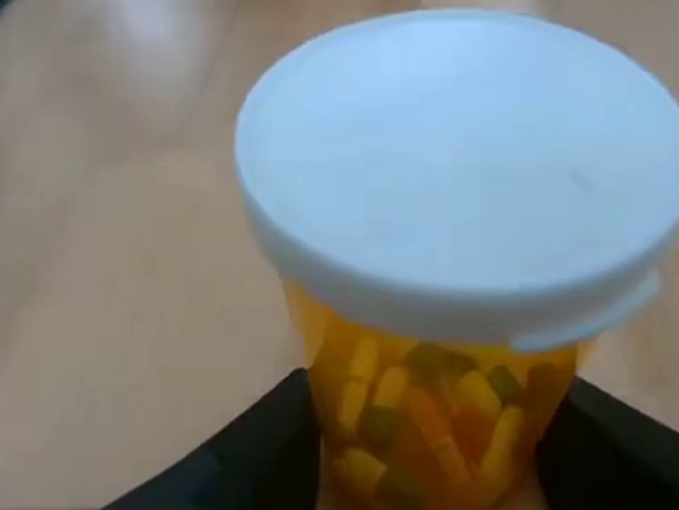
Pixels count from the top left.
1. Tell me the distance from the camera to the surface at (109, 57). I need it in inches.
8.1 inches.
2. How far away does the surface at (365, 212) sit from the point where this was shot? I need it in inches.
2.1 inches.
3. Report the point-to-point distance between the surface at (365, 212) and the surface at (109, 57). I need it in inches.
7.1 inches.
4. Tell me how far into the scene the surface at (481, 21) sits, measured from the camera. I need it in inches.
2.8 inches.
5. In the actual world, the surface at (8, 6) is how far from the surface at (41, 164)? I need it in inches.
4.3 inches.
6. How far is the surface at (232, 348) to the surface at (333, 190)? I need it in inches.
2.7 inches.
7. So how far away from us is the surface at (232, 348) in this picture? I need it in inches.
4.6 inches.
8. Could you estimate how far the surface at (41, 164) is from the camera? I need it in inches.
6.7 inches.
